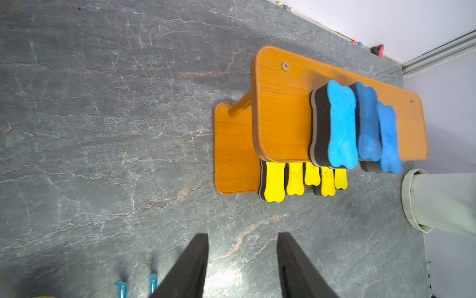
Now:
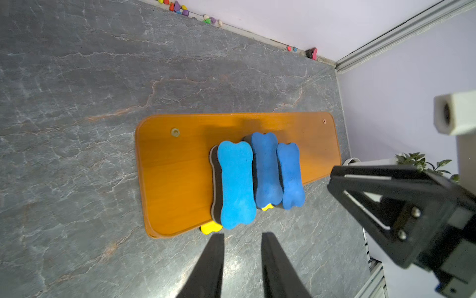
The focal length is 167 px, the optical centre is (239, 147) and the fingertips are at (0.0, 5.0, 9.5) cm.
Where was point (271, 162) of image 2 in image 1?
[372, 116]
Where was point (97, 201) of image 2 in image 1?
[179, 146]
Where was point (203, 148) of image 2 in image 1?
[305, 89]
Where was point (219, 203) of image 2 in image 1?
[325, 139]
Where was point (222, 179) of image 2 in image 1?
[330, 114]
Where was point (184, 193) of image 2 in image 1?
[288, 125]
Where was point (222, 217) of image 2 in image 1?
[330, 151]
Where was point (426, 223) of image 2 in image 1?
out of view
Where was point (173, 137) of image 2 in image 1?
[283, 70]
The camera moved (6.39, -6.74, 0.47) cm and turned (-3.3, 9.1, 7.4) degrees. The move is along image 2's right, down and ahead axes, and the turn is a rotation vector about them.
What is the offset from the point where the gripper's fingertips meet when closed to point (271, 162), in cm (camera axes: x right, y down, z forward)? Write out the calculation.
In image 1: (372, 116)
Lens distortion: small
With the camera's turn undone = (372, 116) rotated by (3.3, -9.1, -7.4) degrees = (330, 96)
Shift in y = 96 - 162 = -66 px
Pixels from centre = 96 - 147 = -51 px
Depth = (focal length × move down - pixels from centre × move ahead) / shift = (167 × (-6.74) - (-51) × 0.47) / (-66) = (-1125.58 - (-23.97)) / (-66) = -1101.61 / (-66) = 16.7 cm
Right of the camera = (x - centre x) × depth / focal length = (271 - 239) × 16.7 / 167 = 3.2 cm
Down from the camera = (y - centre y) × depth / focal length = (162 - 147) × 16.7 / 167 = 1.5 cm
From the fingertips = (right, down, depth) - fingertips = (3.2, 1.5, 16.7) - (0.0, 5.0, 9.5) = (3.2, -3.5, 7.2) cm
Would closing now pinch that exact spot? no
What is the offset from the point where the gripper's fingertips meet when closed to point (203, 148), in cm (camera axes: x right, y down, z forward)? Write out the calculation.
In image 1: (305, 89)
Lens distortion: small
With the camera's turn undone = (305, 89) rotated by (3.3, -9.1, -7.4) degrees = (269, 75)
Shift in y = 75 - 148 = -73 px
Pixels from centre = 75 - 147 = -72 px
Depth = (focal length × move down - pixels from centre × move ahead) / shift = (167 × (-6.74) - (-72) × 0.47) / (-73) = (-1125.58 - (-33.84)) / (-73) = -1091.74 / (-73) = 15.0 cm
Right of the camera = (x - centre x) × depth / focal length = (203 - 239) × 15.0 / 167 = -3.2 cm
Down from the camera = (y - centre y) × depth / focal length = (148 - 147) × 15.0 / 167 = 0.1 cm
From the fingertips = (right, down, depth) - fingertips = (-3.2, 0.1, 15.0) - (0.0, 5.0, 9.5) = (-3.2, -4.9, 5.5) cm
Would closing now pinch that exact spot? no
